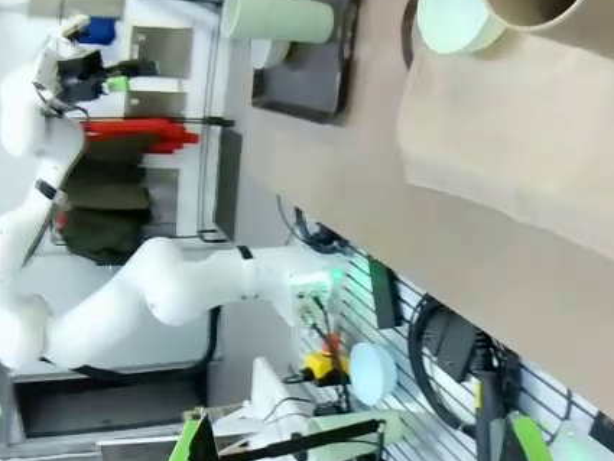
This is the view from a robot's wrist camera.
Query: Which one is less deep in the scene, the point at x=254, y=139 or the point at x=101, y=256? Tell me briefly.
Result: The point at x=254, y=139 is the nearer one.
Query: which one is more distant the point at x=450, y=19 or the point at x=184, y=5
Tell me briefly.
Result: The point at x=184, y=5 is deeper.
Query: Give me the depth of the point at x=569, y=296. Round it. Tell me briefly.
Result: Around 0.4 metres.
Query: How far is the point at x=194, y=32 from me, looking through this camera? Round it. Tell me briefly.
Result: It's about 4.2 metres away.
